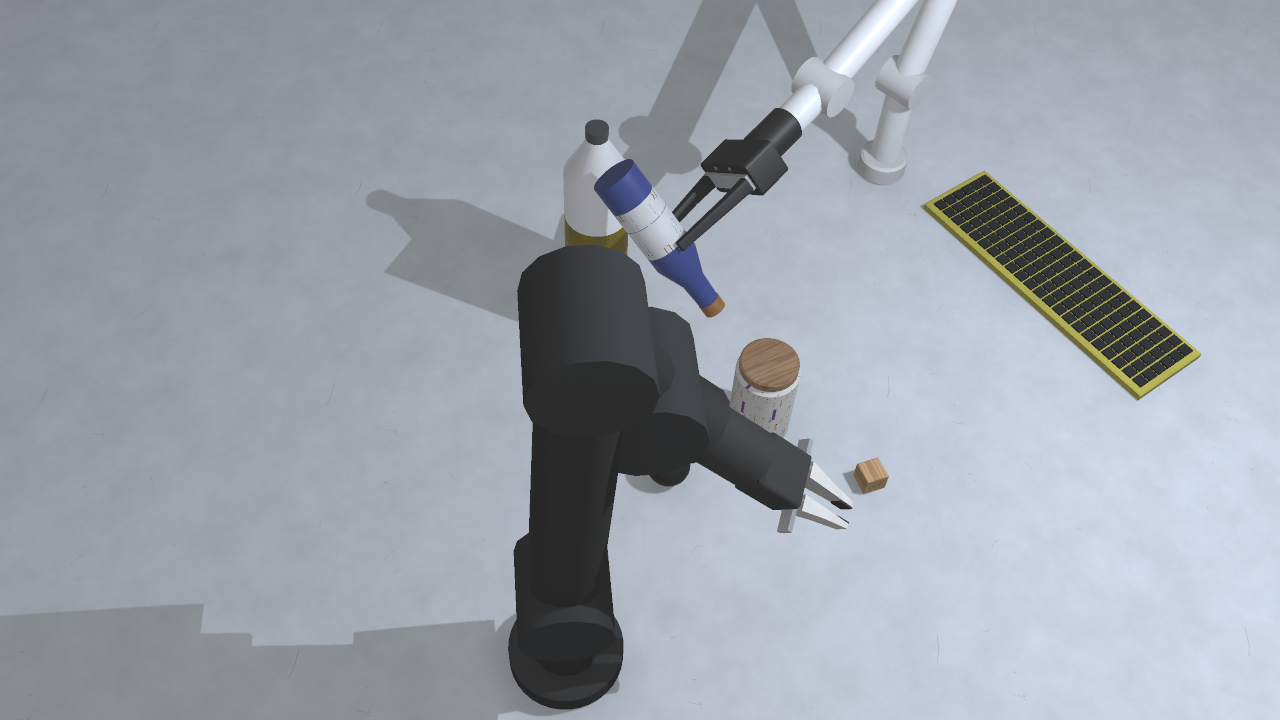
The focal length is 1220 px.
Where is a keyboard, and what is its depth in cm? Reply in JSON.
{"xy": [1063, 284], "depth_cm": 179.3}
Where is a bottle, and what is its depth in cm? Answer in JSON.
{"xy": [656, 231], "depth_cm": 150.4}
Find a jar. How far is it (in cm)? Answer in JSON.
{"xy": [766, 384], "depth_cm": 150.9}
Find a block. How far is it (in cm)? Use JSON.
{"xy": [870, 475], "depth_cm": 157.1}
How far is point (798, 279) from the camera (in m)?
1.801
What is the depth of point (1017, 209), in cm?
187.4
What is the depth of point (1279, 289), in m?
1.819
